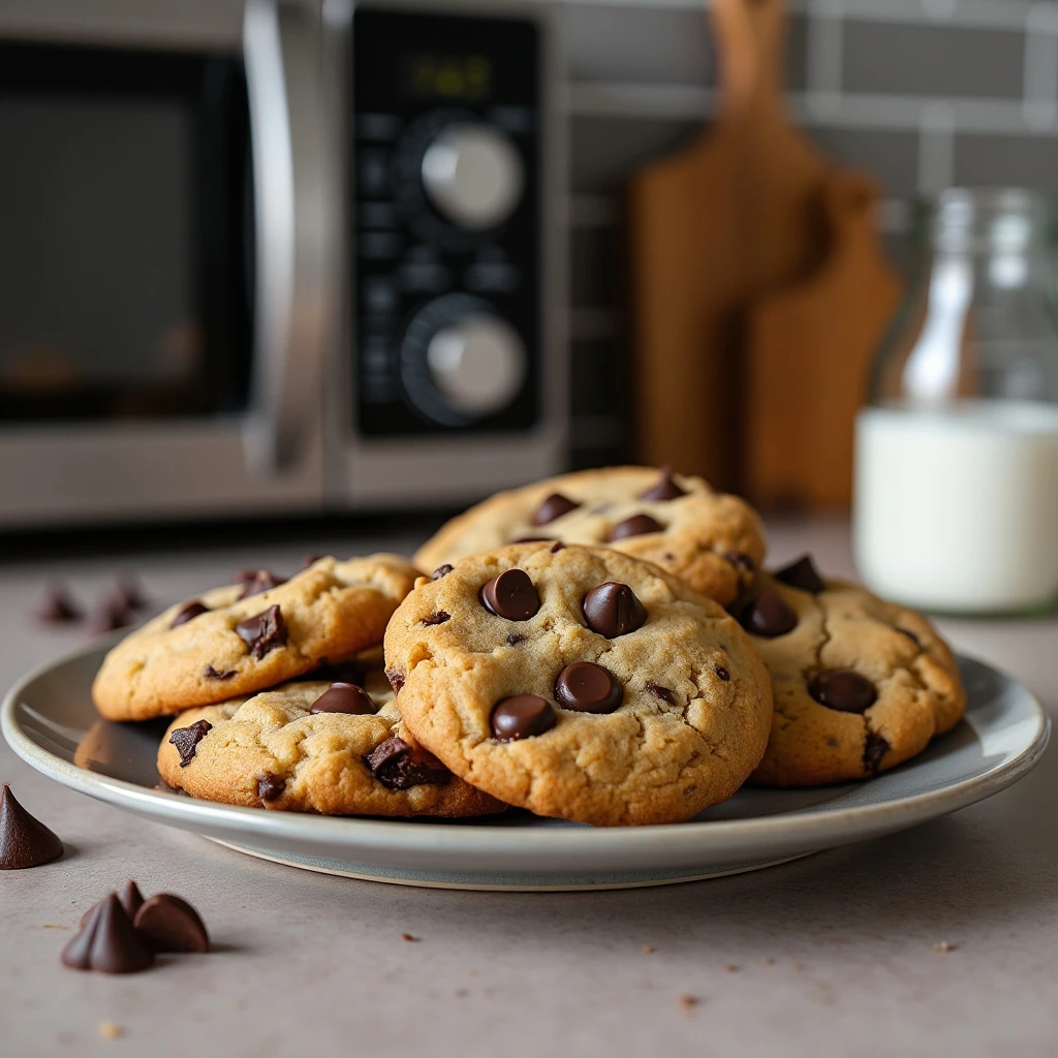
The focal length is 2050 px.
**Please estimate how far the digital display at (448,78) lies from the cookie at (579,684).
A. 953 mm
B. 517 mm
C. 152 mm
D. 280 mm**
B

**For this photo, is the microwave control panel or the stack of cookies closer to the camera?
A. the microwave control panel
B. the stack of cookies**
B

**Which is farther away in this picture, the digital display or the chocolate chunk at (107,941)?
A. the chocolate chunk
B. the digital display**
B

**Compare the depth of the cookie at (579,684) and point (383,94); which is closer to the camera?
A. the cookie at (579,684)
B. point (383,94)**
A

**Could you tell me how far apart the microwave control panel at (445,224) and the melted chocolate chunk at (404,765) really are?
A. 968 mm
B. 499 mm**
B

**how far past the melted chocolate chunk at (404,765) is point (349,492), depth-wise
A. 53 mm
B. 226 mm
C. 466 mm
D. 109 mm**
C

